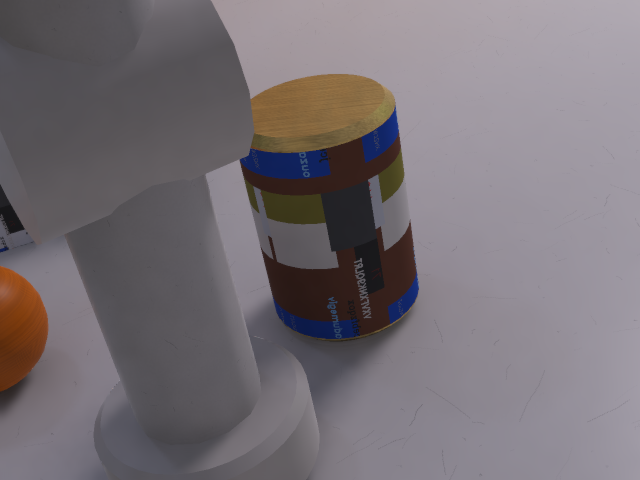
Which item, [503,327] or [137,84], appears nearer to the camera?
[137,84]

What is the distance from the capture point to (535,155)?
53.2 centimetres

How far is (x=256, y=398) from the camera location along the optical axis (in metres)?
0.332

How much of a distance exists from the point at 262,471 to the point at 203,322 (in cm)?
6.2

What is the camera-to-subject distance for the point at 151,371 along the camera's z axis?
0.301 m

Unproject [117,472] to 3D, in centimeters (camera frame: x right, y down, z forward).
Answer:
(-7.5, 8.7, 31.7)

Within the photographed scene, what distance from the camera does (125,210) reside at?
26.5 centimetres

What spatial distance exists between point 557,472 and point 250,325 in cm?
17.3

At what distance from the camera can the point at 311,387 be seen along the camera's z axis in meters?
0.387

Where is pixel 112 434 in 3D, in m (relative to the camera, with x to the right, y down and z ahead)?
(-0.081, 0.076, 0.331)

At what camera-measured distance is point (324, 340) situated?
16.21 inches

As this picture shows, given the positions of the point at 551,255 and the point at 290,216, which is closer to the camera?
the point at 290,216

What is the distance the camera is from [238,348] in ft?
1.034

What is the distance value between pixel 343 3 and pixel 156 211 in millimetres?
636

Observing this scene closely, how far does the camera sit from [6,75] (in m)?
0.233

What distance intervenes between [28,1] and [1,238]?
336 millimetres

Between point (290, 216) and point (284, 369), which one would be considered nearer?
point (284, 369)
